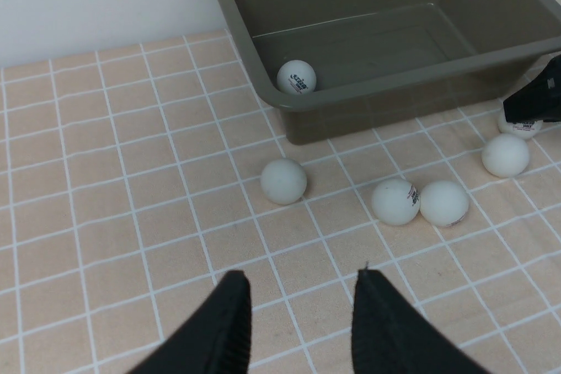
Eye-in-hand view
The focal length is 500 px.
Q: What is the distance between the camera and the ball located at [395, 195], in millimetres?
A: 405 mm
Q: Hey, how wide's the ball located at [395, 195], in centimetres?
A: 3.9 cm
